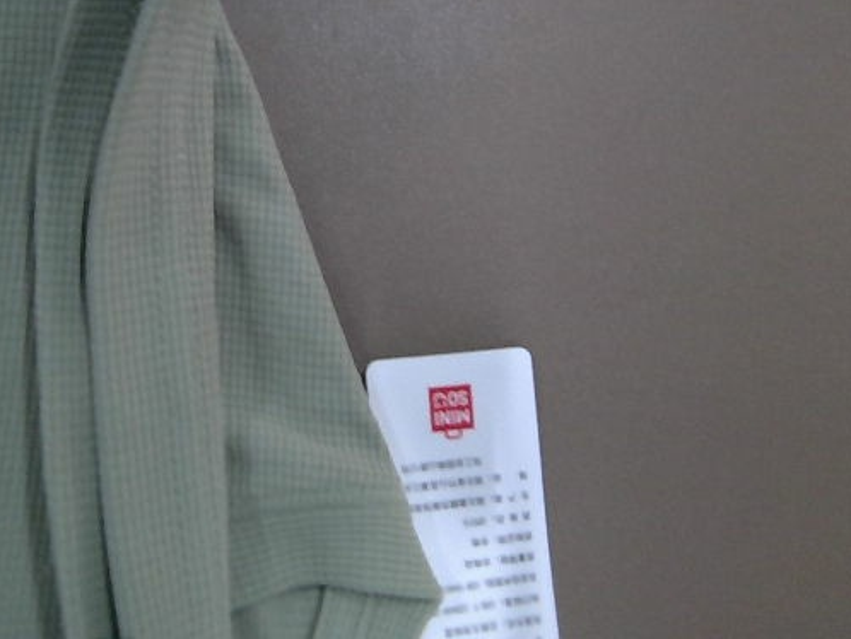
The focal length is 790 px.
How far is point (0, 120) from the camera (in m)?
0.175
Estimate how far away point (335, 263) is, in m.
0.185
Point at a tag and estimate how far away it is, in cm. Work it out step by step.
Location: (455, 416)
Edge pixels: (410, 504), (541, 491)
Apparent span = sqrt((541 - 410)^2 + (504 - 491)^2) = 132 px
Physical span: about 3.2 cm
Depth = focal length * physical span / apparent span = 790 * 3.2 / 132 = 19.2 cm
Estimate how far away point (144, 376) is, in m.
0.166
